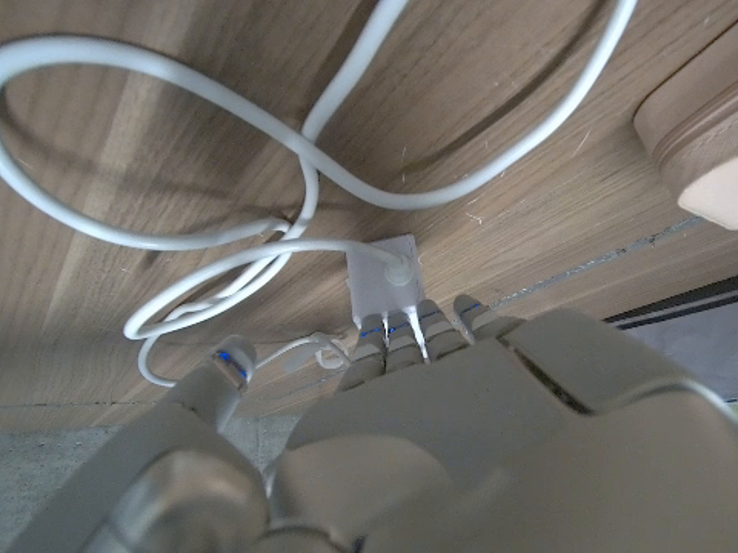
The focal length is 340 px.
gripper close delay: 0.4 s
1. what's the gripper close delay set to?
0.4 s
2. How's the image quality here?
It's a bit soft and grainy, with dim, uneven lighting.
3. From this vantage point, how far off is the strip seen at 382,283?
149 millimeters.
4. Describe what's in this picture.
A grey robotic hand is at a small white block with a cable plugged into it, with loops of white cable lying on a wood-grain surface.
